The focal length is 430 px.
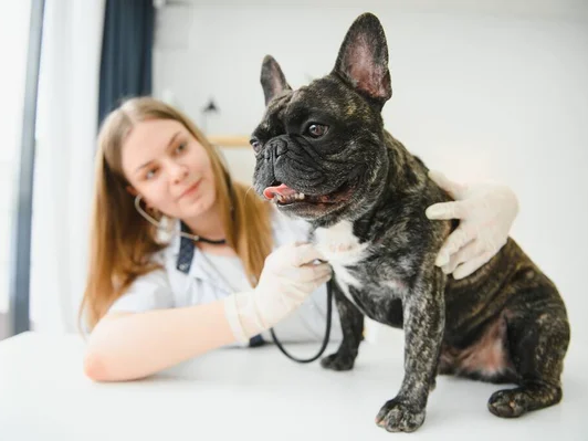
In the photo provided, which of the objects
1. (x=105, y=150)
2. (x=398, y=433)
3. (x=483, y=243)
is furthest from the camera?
(x=105, y=150)

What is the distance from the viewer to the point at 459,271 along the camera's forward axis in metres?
0.67

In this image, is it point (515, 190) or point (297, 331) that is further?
point (297, 331)

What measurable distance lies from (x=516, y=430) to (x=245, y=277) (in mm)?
627

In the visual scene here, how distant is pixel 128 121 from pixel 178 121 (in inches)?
4.4

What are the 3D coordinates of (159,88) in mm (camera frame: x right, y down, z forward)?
(-261, -256, 843)

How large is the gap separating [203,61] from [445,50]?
393 mm

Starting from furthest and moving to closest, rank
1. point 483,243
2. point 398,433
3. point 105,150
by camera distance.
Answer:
1. point 105,150
2. point 483,243
3. point 398,433

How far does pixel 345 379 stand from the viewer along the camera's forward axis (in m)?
0.77

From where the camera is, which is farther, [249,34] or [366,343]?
[366,343]

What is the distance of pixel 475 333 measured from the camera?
739mm

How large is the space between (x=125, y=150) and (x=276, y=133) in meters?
0.58

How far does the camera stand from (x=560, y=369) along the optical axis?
2.16 feet

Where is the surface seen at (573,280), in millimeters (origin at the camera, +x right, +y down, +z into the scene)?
(406, 87, 622)

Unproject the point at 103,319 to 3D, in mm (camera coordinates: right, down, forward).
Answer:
(-403, 211, 918)

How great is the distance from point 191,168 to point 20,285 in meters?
0.42

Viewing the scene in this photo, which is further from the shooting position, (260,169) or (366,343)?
(366,343)

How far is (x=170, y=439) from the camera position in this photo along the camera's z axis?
55 cm

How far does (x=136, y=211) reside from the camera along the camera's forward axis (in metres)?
1.15

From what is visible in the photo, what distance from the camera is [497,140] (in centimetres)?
58

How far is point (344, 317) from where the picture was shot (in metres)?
0.83

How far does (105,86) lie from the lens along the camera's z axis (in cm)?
99

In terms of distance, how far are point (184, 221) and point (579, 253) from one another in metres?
0.89
